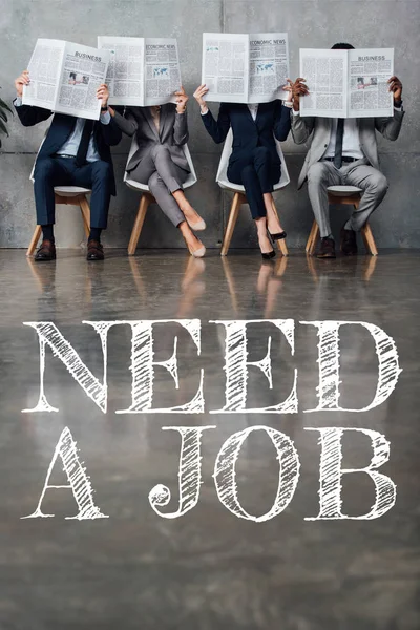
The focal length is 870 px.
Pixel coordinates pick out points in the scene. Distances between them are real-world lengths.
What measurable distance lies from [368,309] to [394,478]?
156 cm

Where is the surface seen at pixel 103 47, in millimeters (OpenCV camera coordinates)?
(-644, -1614, 5254)

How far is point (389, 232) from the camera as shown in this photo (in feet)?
20.7

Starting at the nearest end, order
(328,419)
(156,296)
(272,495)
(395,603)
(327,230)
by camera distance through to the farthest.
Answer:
(395,603) → (272,495) → (328,419) → (156,296) → (327,230)

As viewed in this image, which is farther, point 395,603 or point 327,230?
point 327,230

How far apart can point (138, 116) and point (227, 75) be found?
63 cm

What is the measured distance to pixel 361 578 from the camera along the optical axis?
1.22 m

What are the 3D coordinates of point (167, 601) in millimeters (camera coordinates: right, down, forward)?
(-57, 383, 1166)

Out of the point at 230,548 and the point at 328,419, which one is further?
the point at 328,419

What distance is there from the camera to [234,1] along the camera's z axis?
19.9ft

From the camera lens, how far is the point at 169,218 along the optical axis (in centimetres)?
570

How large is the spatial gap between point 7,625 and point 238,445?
0.59 metres

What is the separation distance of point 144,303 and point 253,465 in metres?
1.68

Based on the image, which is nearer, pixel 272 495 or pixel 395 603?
pixel 395 603

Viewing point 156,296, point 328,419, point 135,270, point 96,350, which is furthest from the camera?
point 135,270

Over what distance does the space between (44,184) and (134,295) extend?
2.02 m

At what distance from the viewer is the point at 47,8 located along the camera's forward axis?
237 inches

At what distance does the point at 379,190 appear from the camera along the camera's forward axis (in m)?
5.34

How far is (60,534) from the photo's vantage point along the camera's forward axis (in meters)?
1.30

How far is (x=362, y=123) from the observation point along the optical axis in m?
5.50

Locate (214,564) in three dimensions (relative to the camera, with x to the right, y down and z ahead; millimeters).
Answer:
(7, 354, 1236)

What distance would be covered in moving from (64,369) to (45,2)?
15.0ft

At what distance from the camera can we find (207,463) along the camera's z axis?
151 centimetres
